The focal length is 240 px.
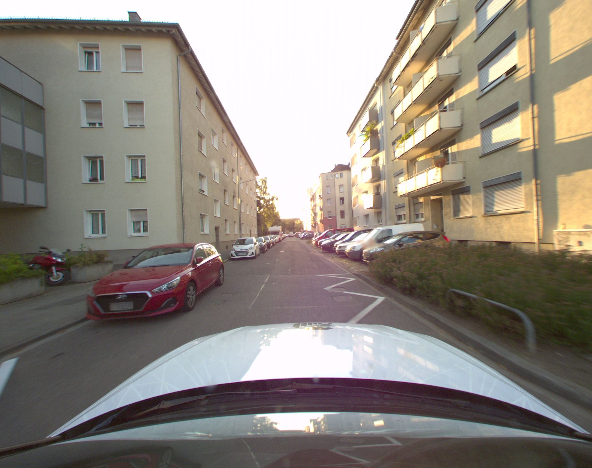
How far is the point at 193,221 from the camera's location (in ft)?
55.1

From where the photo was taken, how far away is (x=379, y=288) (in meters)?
6.77

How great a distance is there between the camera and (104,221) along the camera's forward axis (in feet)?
48.7

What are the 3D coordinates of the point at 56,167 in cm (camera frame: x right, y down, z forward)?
(-1346, -368, 1434)

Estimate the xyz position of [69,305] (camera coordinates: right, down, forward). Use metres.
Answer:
(-5.23, 1.64, 5.93)

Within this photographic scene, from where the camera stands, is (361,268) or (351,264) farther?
(351,264)

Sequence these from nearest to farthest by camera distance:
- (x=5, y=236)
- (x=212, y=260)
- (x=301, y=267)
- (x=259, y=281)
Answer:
(x=212, y=260) < (x=259, y=281) < (x=301, y=267) < (x=5, y=236)

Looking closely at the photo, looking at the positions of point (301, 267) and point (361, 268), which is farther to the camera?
point (301, 267)

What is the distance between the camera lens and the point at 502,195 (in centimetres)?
1021

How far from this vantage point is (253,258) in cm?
1698

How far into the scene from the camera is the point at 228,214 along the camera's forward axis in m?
25.8

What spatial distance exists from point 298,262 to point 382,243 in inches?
187

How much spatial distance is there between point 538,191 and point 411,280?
7556 mm

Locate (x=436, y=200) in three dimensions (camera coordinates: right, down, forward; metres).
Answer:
(9.31, -2.19, 15.45)

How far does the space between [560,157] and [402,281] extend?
7747 mm

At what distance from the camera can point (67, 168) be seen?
14.4 metres

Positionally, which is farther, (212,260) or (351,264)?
(351,264)

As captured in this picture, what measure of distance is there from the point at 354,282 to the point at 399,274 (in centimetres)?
198

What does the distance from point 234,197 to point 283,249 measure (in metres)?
10.1

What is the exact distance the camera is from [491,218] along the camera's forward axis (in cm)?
1069

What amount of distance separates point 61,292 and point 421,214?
18797mm

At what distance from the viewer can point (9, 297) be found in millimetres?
6293

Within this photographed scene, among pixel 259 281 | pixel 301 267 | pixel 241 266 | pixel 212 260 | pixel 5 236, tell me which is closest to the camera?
pixel 212 260
